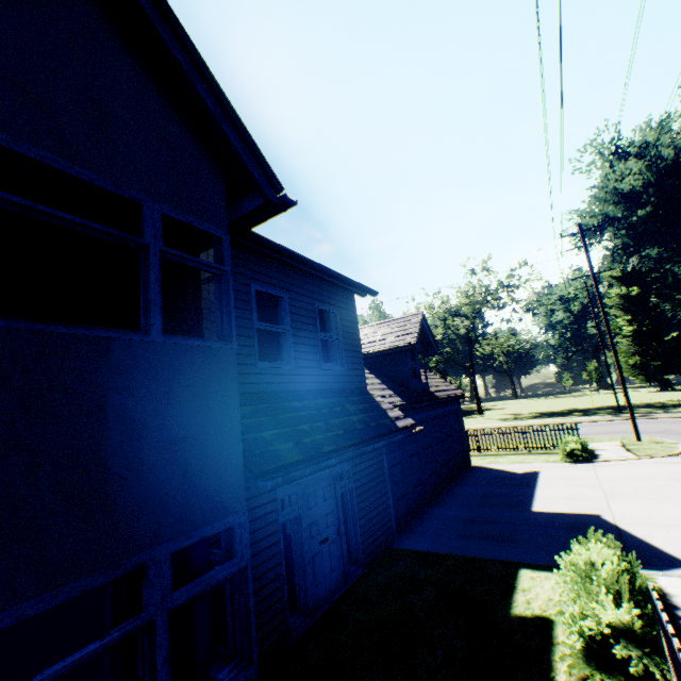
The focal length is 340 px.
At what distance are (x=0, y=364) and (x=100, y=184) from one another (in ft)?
6.22

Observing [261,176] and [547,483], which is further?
[547,483]

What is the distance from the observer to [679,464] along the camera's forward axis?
40.7ft

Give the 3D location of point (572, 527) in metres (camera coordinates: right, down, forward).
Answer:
(5.74, 4.61, 8.41)

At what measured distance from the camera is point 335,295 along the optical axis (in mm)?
9047

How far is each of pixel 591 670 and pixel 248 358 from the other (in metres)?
6.13

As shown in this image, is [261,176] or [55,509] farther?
[261,176]

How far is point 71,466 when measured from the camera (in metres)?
2.68

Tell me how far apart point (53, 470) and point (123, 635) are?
4.79 feet

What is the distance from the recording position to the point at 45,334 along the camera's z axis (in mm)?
2709

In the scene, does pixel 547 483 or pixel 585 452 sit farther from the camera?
pixel 585 452

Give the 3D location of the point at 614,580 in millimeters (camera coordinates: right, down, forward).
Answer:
(4155, 3639, 5164)

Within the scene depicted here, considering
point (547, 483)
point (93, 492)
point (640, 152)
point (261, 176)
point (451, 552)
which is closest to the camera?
point (93, 492)

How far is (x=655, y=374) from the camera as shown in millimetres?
53125

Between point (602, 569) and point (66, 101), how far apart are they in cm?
904

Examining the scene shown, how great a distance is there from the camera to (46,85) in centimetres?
309

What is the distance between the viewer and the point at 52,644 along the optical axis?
624cm

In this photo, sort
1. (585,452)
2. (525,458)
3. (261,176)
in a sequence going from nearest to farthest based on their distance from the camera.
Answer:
(261,176), (585,452), (525,458)

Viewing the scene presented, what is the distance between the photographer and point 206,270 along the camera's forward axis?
13.9 ft

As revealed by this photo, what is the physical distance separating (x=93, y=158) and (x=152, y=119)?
3.49 ft

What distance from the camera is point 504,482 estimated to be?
13031 millimetres

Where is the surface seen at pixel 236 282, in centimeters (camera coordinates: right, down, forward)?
(-187, -105, 614)

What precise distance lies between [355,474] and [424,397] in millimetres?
5493
